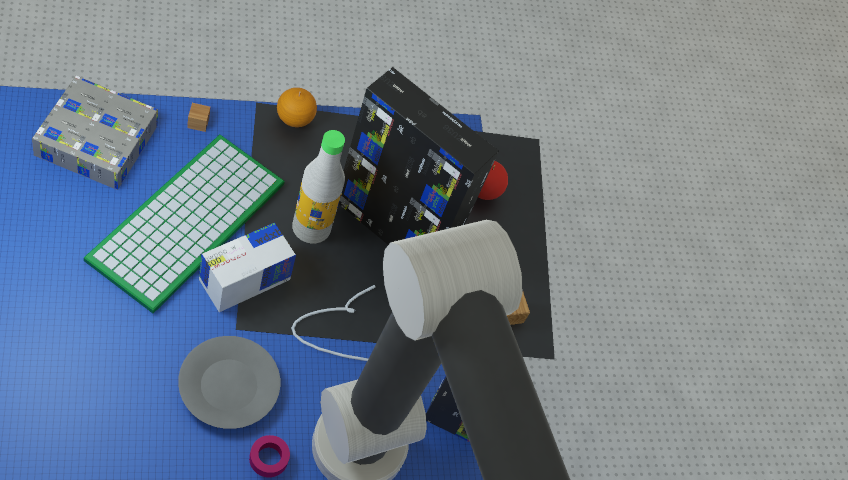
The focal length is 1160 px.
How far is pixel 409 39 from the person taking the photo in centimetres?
298.7

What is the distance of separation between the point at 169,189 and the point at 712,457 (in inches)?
55.40

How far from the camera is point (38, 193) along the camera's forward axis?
1.715 m

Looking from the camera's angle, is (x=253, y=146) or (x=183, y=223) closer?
(x=183, y=223)

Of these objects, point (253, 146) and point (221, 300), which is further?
point (253, 146)

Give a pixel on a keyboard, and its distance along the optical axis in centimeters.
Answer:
(184, 223), 172.1 centimeters

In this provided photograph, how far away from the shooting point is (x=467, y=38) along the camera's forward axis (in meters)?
3.032

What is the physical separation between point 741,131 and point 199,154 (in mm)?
1751

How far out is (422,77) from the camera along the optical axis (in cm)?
293.0

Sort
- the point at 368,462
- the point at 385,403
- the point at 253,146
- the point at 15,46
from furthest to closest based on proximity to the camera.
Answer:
1. the point at 15,46
2. the point at 253,146
3. the point at 368,462
4. the point at 385,403

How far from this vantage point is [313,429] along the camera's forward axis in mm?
1617

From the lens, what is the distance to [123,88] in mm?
2716

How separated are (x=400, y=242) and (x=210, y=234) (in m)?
0.645

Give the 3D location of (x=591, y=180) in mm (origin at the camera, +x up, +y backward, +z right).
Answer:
(147, -2876, 415)

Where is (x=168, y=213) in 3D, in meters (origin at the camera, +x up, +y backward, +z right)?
(0.039, -1.724, -0.380)

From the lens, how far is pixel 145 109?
5.834 ft

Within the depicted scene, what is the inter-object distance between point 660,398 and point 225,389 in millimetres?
1277

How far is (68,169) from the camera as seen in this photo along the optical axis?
5.724ft
